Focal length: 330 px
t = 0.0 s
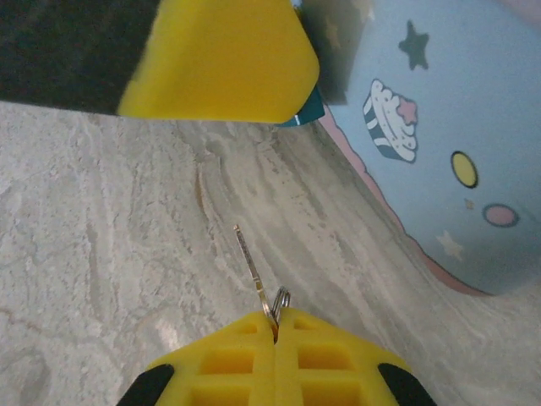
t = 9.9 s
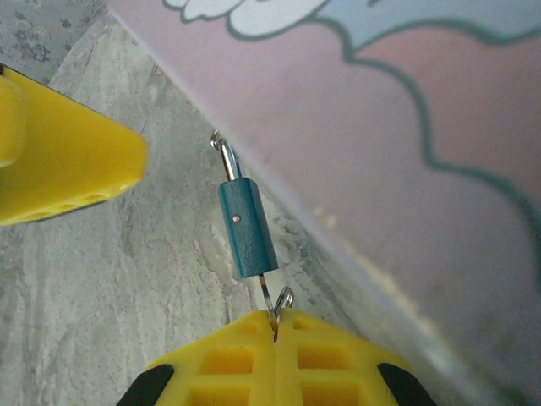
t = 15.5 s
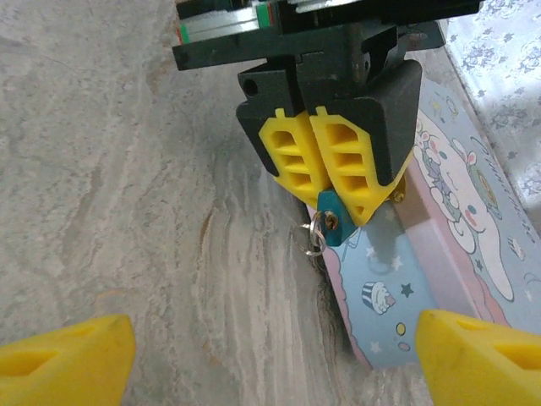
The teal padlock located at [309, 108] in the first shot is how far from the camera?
The distance from the camera to the teal padlock located at [309, 108] in the first shot comes out to 8.7 cm.
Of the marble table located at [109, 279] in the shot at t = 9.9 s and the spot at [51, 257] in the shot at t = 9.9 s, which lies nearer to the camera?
In the comparison between the marble table located at [109, 279] in the shot at t = 9.9 s and the spot at [51, 257] in the shot at t = 9.9 s, the closer to the camera is the marble table located at [109, 279] in the shot at t = 9.9 s.
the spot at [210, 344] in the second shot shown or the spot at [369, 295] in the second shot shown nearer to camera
Between the spot at [210, 344] in the second shot shown and the spot at [369, 295] in the second shot shown, the one that comes first in depth is the spot at [210, 344] in the second shot shown.
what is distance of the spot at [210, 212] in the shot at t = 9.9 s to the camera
The distance between the lens and the spot at [210, 212] in the shot at t = 9.9 s is 15.0 cm.
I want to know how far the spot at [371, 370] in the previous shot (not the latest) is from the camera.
The spot at [371, 370] in the previous shot (not the latest) is at a depth of 6.2 cm.
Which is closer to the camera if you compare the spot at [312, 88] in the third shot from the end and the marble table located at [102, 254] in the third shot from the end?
Between the spot at [312, 88] in the third shot from the end and the marble table located at [102, 254] in the third shot from the end, the one closer to the camera is the spot at [312, 88] in the third shot from the end.
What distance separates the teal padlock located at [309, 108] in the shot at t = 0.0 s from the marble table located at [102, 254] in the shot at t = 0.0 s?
Between the teal padlock located at [309, 108] in the shot at t = 0.0 s and the marble table located at [102, 254] in the shot at t = 0.0 s, the distance is 11.3 cm.
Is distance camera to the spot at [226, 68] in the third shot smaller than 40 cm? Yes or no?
Yes.
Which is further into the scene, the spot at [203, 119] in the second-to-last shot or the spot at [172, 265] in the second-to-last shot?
Between the spot at [203, 119] in the second-to-last shot and the spot at [172, 265] in the second-to-last shot, the object deeper in the scene is the spot at [203, 119] in the second-to-last shot.
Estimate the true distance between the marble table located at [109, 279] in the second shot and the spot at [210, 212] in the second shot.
The real-world distance between the marble table located at [109, 279] in the second shot and the spot at [210, 212] in the second shot is approximately 7.6 cm.
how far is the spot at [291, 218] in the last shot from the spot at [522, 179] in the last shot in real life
The spot at [522, 179] in the last shot and the spot at [291, 218] in the last shot are 45.0 cm apart.
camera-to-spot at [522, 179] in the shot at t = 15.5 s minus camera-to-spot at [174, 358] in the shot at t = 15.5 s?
The depth gap between the spot at [174, 358] in the shot at t = 15.5 s and the farther spot at [522, 179] in the shot at t = 15.5 s is 34.1 cm.
